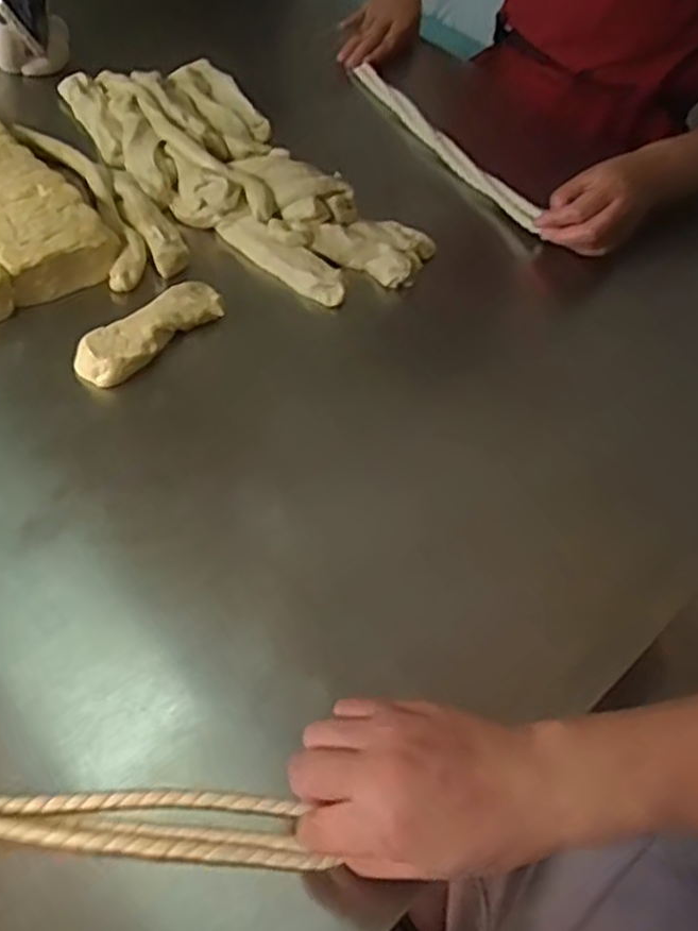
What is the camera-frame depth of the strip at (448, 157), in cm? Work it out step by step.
Opposite edges: (351, 71), (540, 230)
True span across the line of sight ≈ 27.2 cm
Span in pixels = √((540 - 351)² + (230 - 71)²) = 247 px
Focal length ≈ 770 px
Depth = focal length × true span / span in pixels = 770 × 27.2 / 247 = 84.8 cm
